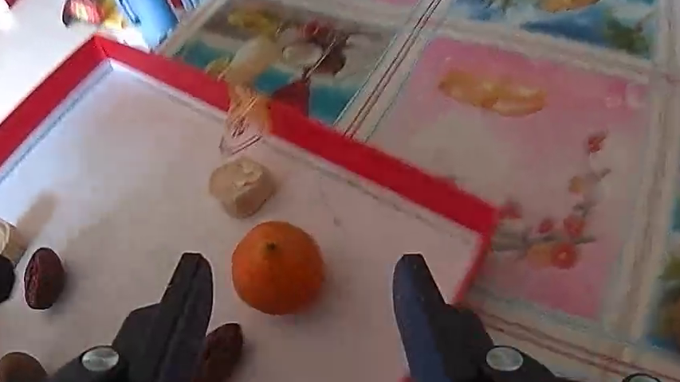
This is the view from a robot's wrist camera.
**Is the small orange at pixel x=278, y=270 more than 2 inches in width?**
no

**For my depth test, please say which of the small brown round fruit at pixel x=44, y=274 and the small orange at pixel x=278, y=270 is the farther object.**
Probably the small brown round fruit.

**Next, the distance between the small brown round fruit at pixel x=44, y=274 and the small orange at pixel x=278, y=270.**
I get 4.5 inches.

